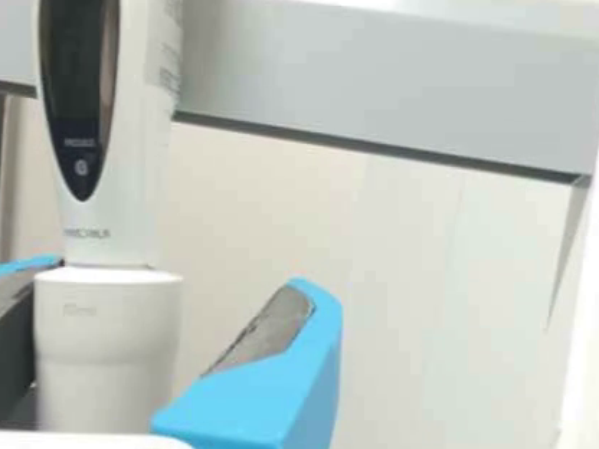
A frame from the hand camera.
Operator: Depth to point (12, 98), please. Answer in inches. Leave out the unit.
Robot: 42.8
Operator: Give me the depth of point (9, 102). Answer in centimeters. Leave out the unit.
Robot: 108.9
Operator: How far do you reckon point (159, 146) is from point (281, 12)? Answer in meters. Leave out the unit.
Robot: 0.054
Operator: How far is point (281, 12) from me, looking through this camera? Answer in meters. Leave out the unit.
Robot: 0.183
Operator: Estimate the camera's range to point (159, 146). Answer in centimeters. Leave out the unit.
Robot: 16.6
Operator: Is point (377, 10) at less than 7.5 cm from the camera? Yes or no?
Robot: No
